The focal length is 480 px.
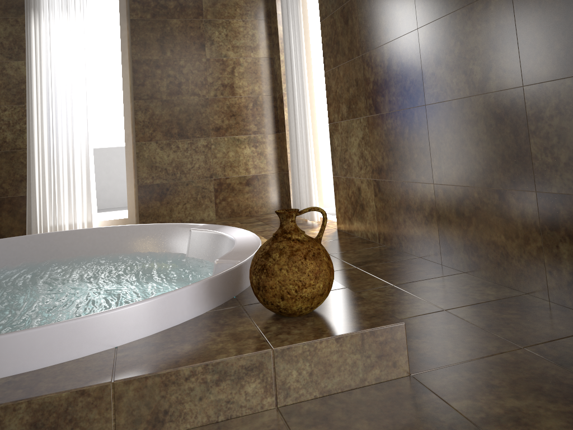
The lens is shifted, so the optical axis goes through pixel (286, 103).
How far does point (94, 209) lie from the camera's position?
393 cm

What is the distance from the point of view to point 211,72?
434 centimetres

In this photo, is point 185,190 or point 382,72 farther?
point 185,190

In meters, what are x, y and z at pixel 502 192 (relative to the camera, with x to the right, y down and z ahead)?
(0.79, 0.32, 1.77)

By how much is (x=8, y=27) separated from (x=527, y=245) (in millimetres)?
3950

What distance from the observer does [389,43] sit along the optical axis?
8.18ft

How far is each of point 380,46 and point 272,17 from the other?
2082 mm

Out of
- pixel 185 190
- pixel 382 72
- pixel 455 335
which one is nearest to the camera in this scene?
pixel 455 335

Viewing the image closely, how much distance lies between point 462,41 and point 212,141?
2763 mm

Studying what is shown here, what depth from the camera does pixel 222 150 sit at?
430 cm

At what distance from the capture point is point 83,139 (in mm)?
3959

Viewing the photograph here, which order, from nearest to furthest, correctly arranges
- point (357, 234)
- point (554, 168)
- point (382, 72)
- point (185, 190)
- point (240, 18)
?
point (554, 168), point (382, 72), point (357, 234), point (185, 190), point (240, 18)

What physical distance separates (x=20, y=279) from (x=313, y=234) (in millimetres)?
1676

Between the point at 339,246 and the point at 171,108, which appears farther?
the point at 171,108

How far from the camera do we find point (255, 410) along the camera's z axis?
1.04 meters

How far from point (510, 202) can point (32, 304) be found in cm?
173

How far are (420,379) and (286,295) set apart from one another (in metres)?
0.36

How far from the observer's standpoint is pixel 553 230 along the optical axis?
1559 mm

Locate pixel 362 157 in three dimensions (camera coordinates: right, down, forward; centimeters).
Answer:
(45, 32, 285)

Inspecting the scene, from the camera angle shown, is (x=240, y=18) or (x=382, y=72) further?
(x=240, y=18)

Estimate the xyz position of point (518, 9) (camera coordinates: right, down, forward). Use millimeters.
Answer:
(796, -324, 1659)

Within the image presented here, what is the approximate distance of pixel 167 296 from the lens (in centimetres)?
126

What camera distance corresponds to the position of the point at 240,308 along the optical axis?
137 centimetres
